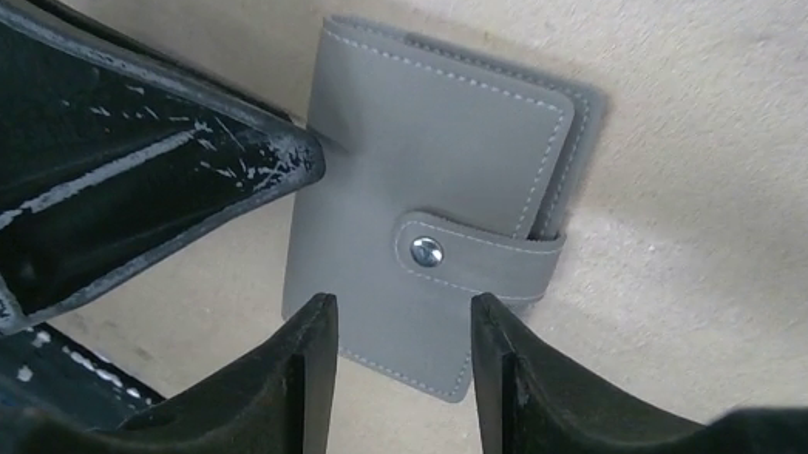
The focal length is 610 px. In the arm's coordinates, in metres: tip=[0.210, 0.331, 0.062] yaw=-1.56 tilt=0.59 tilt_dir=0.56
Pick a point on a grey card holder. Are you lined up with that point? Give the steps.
Grey card holder: pixel (458, 149)
Going straight down, the gripper lands at: (449, 243)
Offset right in the picture ≈ 0.001 m
Offset up in the picture ≈ 0.028 m
Picture right, in the arm's axes = (cos(yaw), sin(yaw)) = (cos(-1.56), sin(-1.56)) = (0.011, -1.000)
Picture up, in the arm's axes = (-sin(yaw), cos(yaw)) = (1.000, 0.011)
Move = offset right * picture right + offset up * picture up = 0.001 * (0.011, -1.000) + 0.028 * (1.000, 0.011) = (0.028, -0.001) m
Goal = tip + move = (0.210, 0.331) + (0.028, -0.001) = (0.238, 0.330) m
Distance to move = sqrt(0.028^2 + (-0.001)^2) = 0.028 m
Lined up (within 0.02 m)? 0.028 >= 0.02, so no
